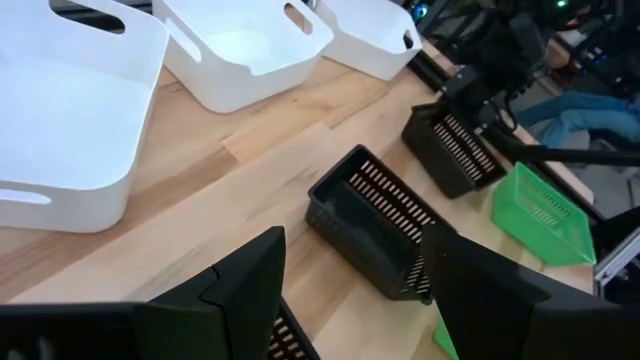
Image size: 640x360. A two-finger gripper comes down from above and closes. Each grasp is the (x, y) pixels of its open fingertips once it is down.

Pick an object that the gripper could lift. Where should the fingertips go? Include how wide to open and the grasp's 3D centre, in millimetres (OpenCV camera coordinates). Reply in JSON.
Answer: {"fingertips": [[317, 163], [341, 196]], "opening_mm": 47, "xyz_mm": [7, -4, 370]}

